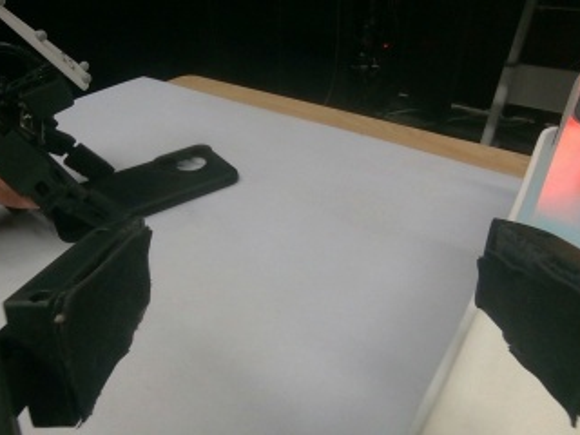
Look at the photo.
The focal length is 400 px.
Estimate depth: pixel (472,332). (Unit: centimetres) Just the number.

23.6

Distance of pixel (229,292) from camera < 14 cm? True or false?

false

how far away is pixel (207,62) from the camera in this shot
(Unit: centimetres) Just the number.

157.6

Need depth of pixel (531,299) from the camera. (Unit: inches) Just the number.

3.1

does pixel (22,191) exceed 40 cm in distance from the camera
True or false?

false

